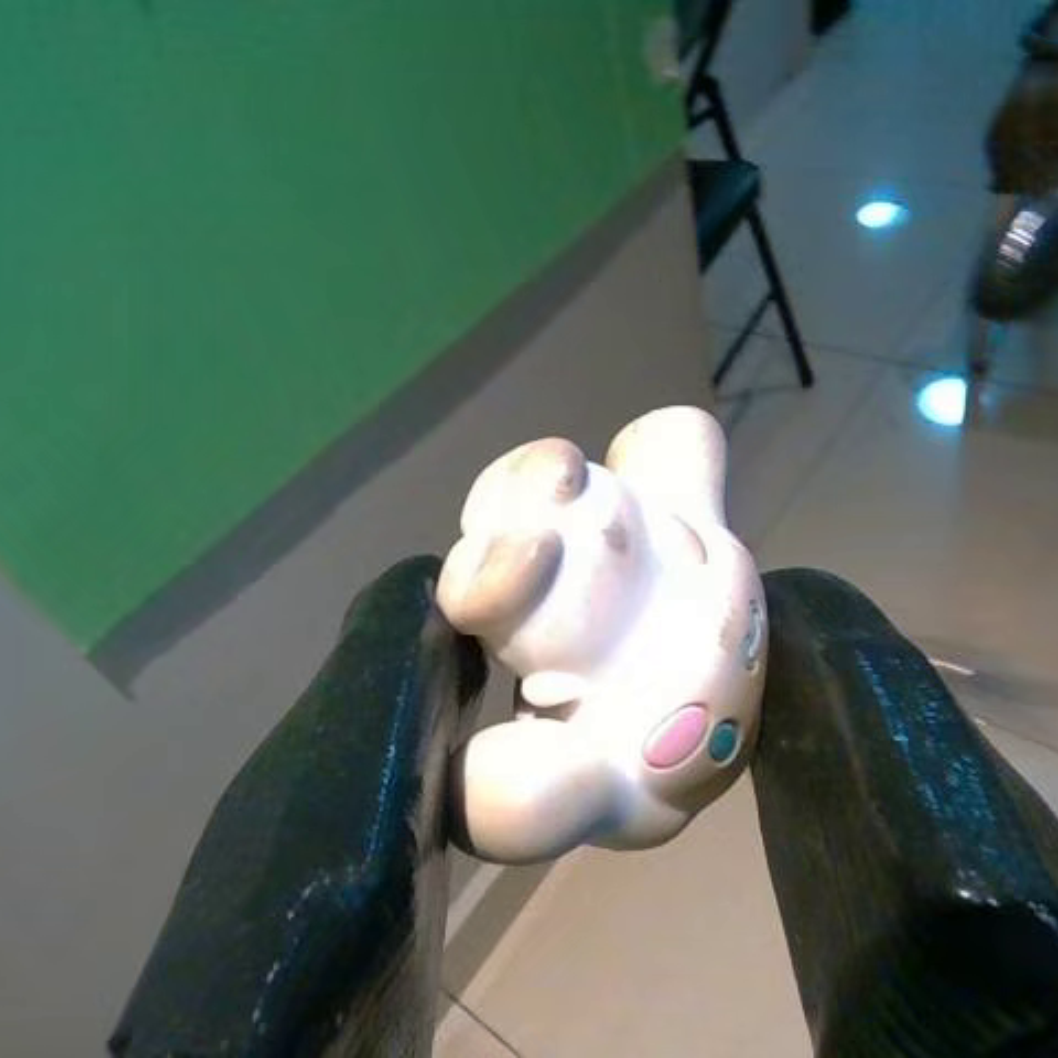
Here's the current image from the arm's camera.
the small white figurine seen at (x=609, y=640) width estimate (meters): 0.027
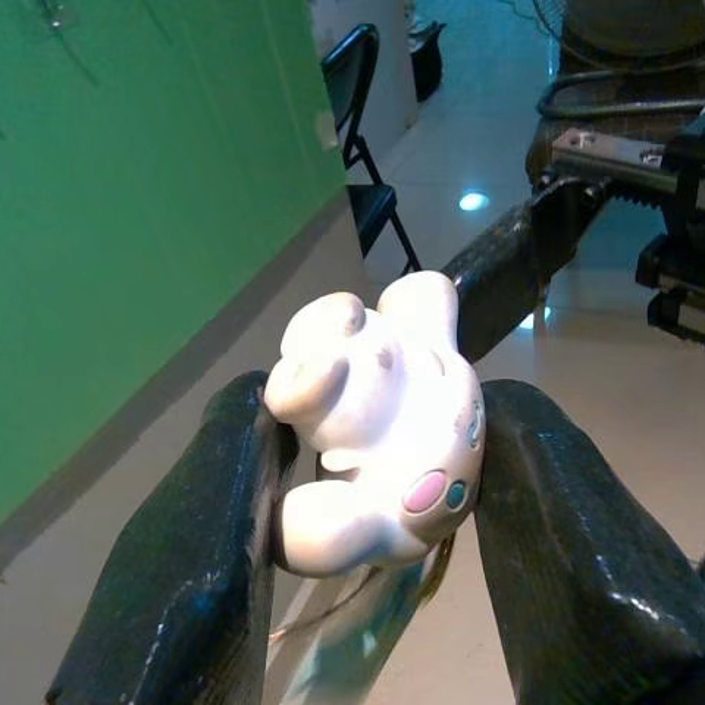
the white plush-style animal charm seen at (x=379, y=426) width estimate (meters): 0.027
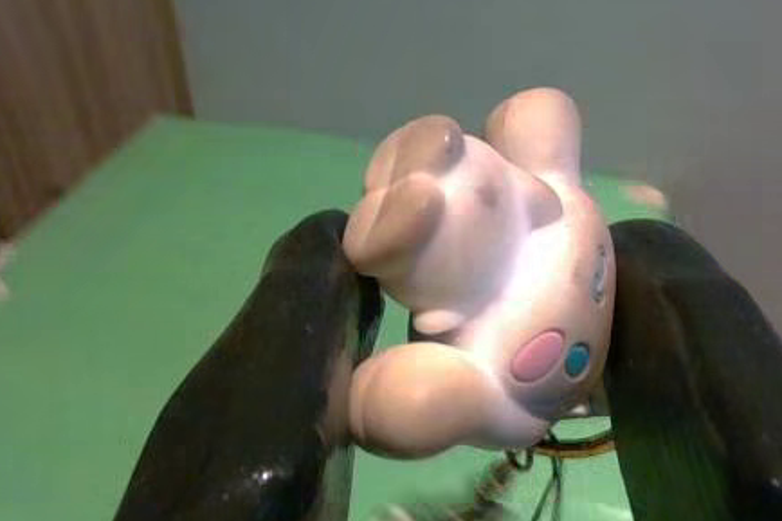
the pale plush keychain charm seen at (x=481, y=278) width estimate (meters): 0.027
